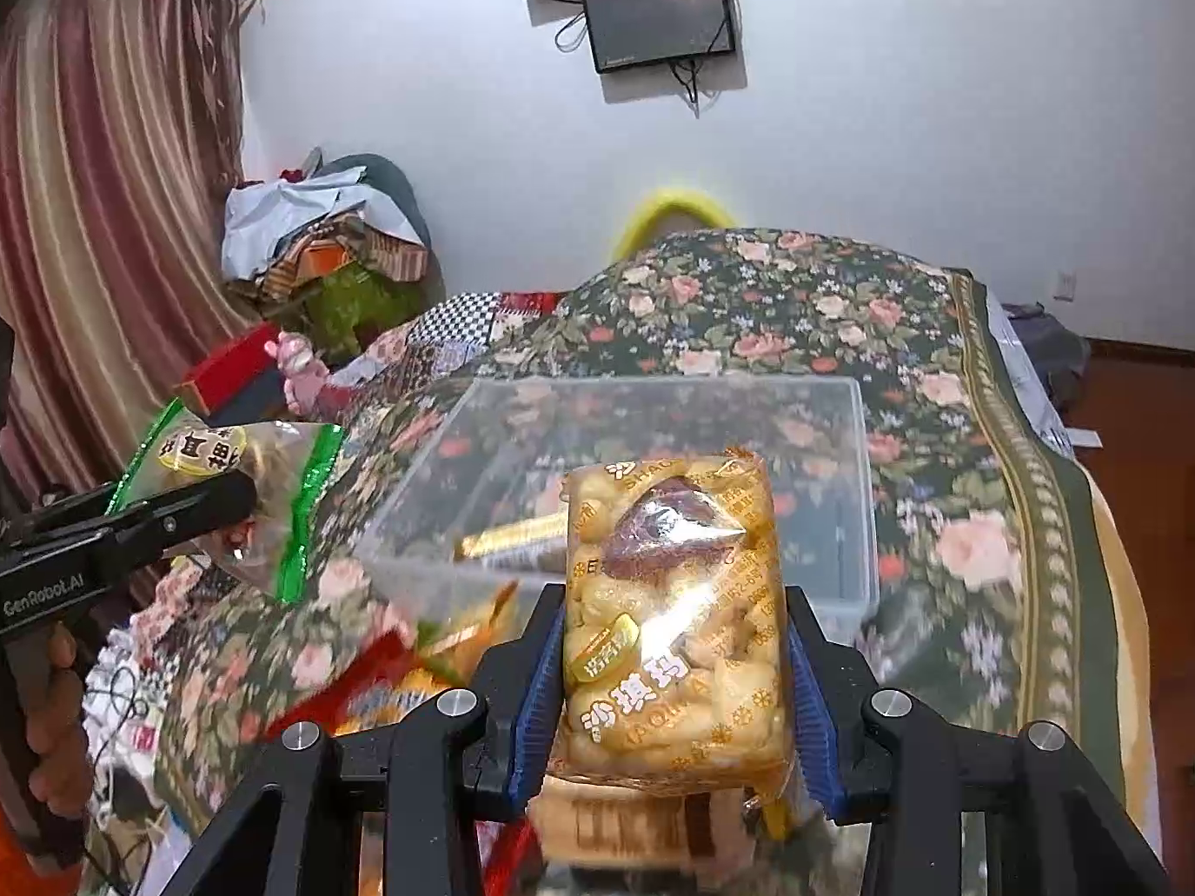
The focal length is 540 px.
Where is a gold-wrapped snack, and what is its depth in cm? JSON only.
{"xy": [676, 685], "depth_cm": 9.5}
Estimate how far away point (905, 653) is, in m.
0.243
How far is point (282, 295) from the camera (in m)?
1.280
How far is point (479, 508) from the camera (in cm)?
35.1
